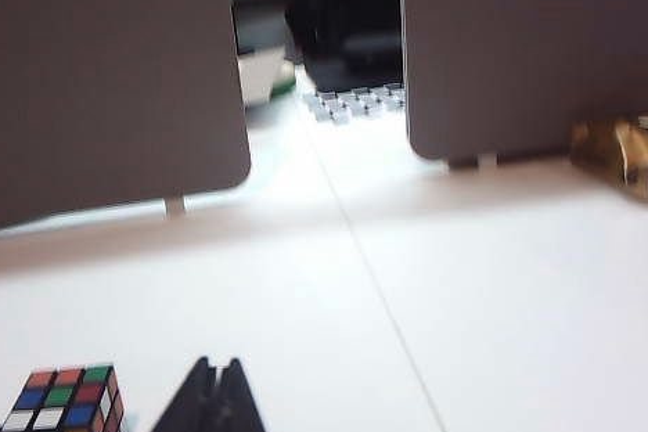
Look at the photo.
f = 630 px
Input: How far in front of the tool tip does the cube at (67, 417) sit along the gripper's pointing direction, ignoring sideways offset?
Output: 17.7 cm
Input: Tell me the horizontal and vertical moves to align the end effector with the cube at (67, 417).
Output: left by 12.5 cm, then down by 26.5 cm
